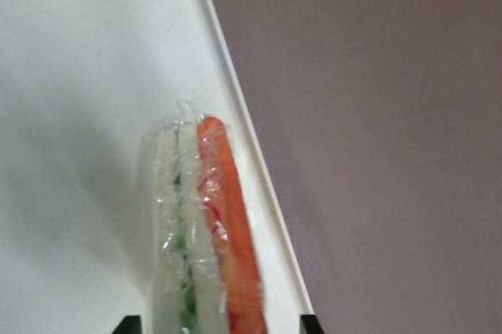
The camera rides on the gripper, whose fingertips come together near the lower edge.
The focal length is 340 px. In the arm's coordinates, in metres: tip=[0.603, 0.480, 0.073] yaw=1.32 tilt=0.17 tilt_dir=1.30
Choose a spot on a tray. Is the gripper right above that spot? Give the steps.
Tray: pixel (69, 80)
Where the gripper would land: (223, 323)
Error right in the image ≈ -0.082 m
Error up in the image ≈ 0.127 m
Image right, in the arm's axes = (cos(yaw), sin(yaw)) = (cos(1.32), sin(1.32)) = (0.248, 0.969)
Image up, in the arm's axes = (-sin(yaw), cos(yaw)) = (-0.969, 0.248)
Move = error right × image right + error up × image up = -0.082 × (0.248, 0.969) + 0.127 × (-0.969, 0.248) = (-0.143, -0.048) m
Goal = tip + move = (0.603, 0.480) + (-0.143, -0.048) = (0.460, 0.432) m
Length of the move = √((-0.143)² + (-0.048)²) = 0.151 m
Lined up (within 0.02 m)? 0.151 ≥ 0.02, so no
